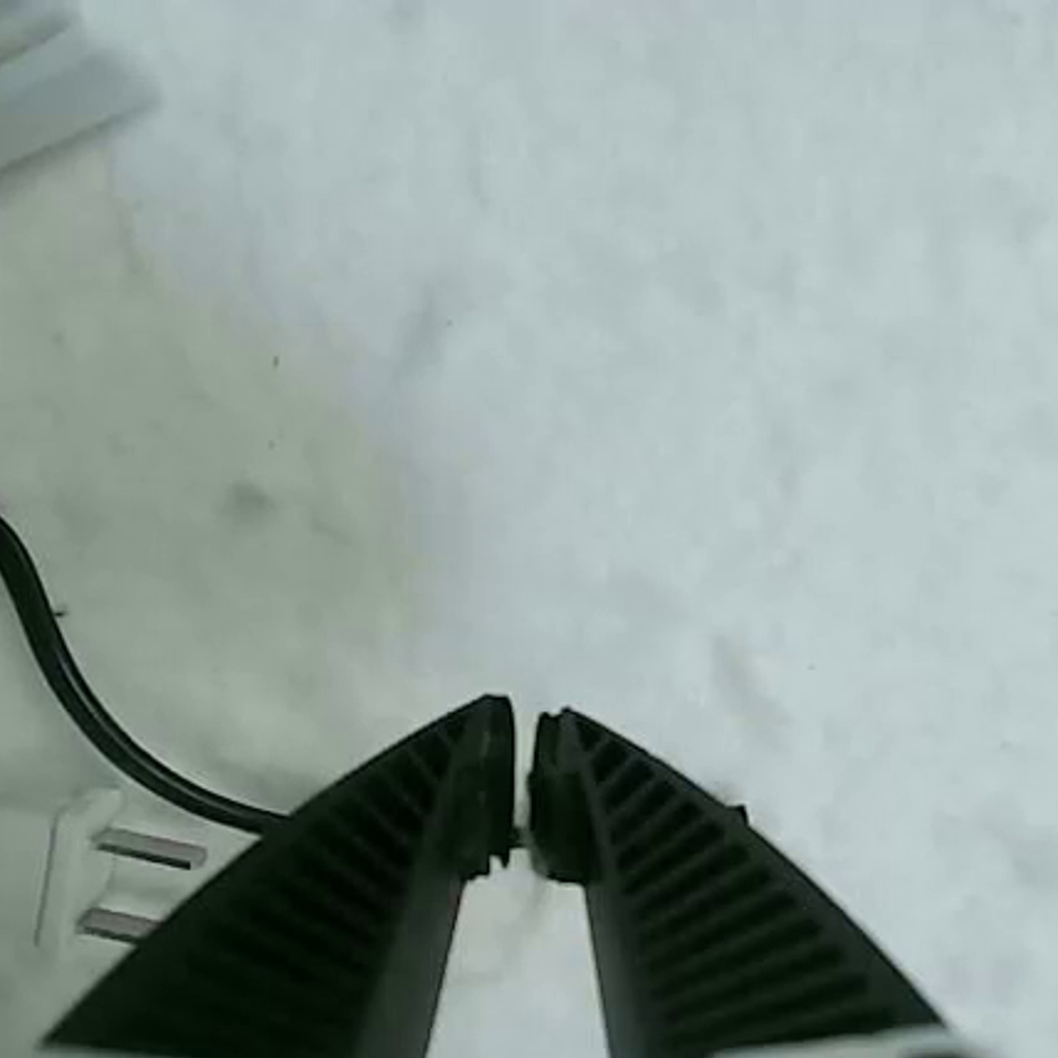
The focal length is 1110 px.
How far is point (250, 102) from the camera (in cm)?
14.9
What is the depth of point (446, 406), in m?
0.154
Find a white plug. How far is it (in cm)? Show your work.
Pixel: (35, 871)
Opposite edges: (19, 804), (23, 940)
Span in pixels = sqrt((23 - 19)^2 + (940 - 804)^2) = 136 px
True span: about 1.9 cm
Depth = focal length * true span / span in pixels = 1110 * 1.9 / 136 = 15.5 cm
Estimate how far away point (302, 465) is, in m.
0.155
